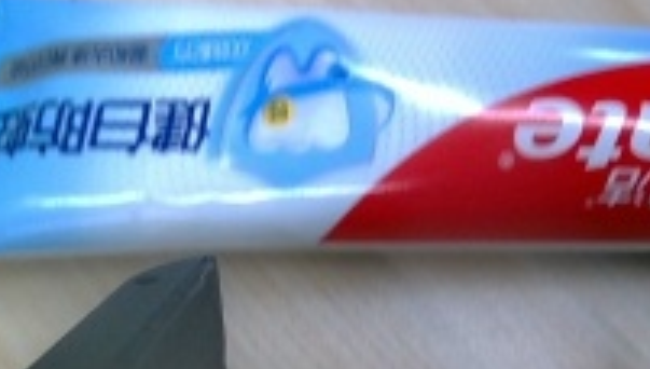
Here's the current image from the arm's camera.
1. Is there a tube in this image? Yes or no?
Yes
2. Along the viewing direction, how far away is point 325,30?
13 cm
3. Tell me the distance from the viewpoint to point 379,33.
13 cm
